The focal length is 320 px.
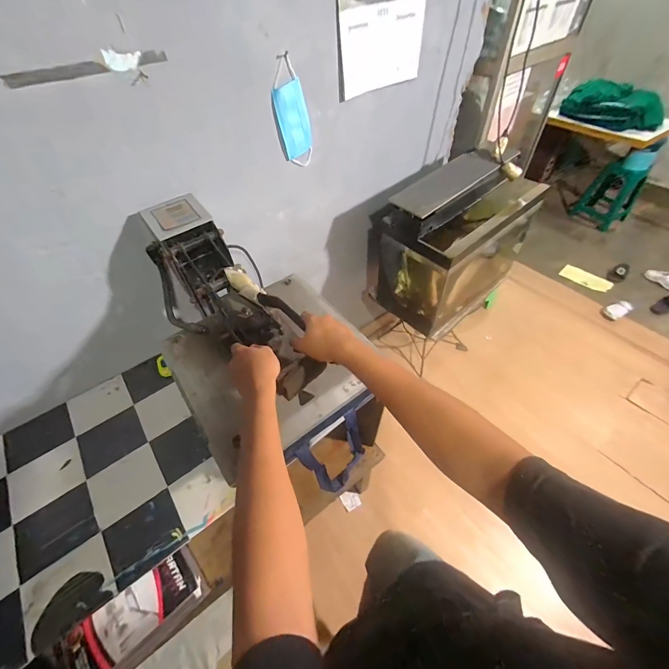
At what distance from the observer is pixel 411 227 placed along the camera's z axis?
3.551 ft

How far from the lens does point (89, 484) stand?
710 millimetres

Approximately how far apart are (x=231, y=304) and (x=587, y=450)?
1844 mm

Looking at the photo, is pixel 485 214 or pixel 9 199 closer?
pixel 9 199

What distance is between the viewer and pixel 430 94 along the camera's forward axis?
116.0 centimetres

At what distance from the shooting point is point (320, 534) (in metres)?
1.30

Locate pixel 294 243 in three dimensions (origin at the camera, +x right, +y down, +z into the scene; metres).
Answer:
(-0.138, -0.316, 1.098)

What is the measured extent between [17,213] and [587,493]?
1074mm

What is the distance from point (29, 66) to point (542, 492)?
993 mm

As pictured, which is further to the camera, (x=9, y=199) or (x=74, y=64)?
(x=9, y=199)

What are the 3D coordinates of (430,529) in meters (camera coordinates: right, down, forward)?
(0.424, 0.861, 1.394)

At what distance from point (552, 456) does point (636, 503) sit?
13.93 inches

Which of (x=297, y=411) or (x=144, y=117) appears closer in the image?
(x=297, y=411)

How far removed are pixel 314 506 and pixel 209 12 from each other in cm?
130.1

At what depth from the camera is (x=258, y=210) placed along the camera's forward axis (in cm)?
97.1

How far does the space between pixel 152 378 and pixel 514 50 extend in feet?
5.71

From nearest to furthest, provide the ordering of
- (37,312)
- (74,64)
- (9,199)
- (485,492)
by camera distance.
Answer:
(485,492), (74,64), (9,199), (37,312)

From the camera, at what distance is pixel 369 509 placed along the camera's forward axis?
141.1 centimetres

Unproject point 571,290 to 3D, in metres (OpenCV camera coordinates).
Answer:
(1.781, -0.331, 2.369)

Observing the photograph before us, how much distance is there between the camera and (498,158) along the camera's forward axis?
1.16 m

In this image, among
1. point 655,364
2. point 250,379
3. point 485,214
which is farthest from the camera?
point 655,364

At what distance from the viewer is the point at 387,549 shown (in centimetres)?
82.8

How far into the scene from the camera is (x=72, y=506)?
69.3 cm
